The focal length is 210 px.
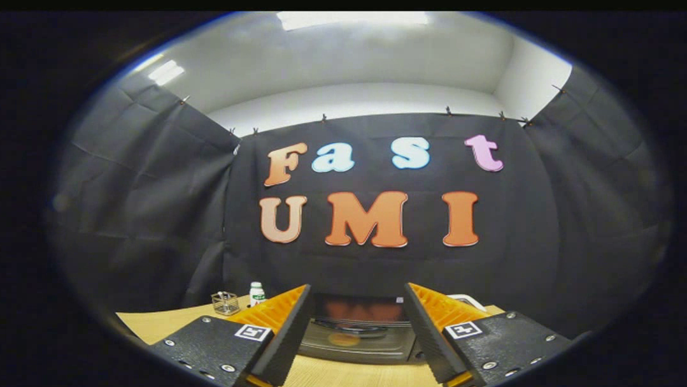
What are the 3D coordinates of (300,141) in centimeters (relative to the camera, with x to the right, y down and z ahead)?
(-31.1, -43.8, 145.2)

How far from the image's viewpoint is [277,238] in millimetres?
1197

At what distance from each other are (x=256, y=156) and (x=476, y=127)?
160.7 centimetres

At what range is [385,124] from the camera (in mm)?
1328

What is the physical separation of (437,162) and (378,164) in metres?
0.345

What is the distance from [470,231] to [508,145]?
2.510ft

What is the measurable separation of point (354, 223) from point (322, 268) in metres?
0.335

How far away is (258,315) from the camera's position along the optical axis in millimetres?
87

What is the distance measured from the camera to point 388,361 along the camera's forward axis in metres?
0.320

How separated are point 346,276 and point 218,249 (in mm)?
911

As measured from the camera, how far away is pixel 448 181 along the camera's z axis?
1050 millimetres

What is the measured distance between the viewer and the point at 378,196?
111.8 cm

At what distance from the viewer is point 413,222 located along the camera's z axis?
1.014 metres

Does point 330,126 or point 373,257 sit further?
point 330,126

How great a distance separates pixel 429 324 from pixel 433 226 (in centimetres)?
100.1

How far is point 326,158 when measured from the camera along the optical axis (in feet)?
4.318

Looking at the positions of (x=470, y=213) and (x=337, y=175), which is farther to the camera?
(x=337, y=175)

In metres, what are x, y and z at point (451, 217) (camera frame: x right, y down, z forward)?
(0.556, 0.130, 0.973)

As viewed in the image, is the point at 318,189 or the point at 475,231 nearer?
the point at 475,231

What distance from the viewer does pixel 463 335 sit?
2.16 inches

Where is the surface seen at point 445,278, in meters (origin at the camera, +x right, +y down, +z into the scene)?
(0.505, 0.474, 0.865)
